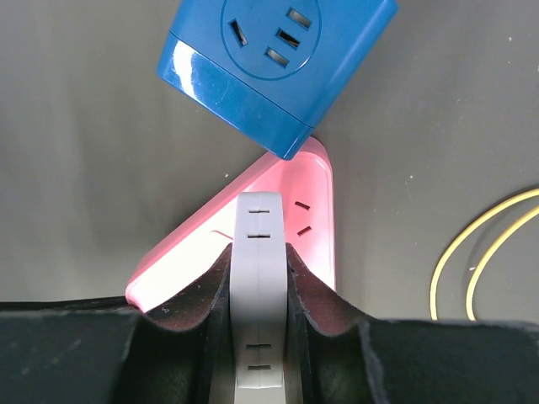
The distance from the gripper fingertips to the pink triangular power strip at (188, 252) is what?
The gap is 0.042 m.
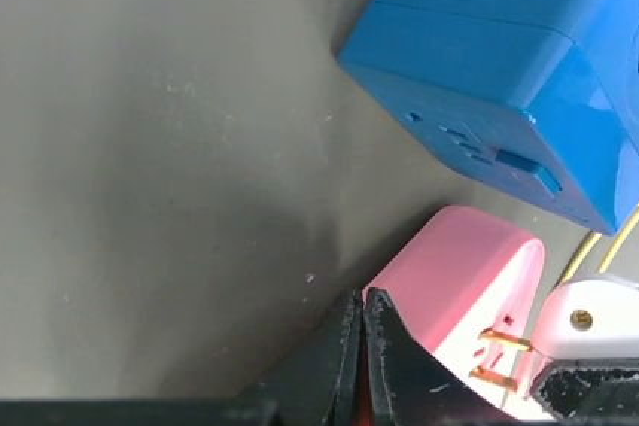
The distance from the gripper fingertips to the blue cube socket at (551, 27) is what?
The gap is 0.080 m.
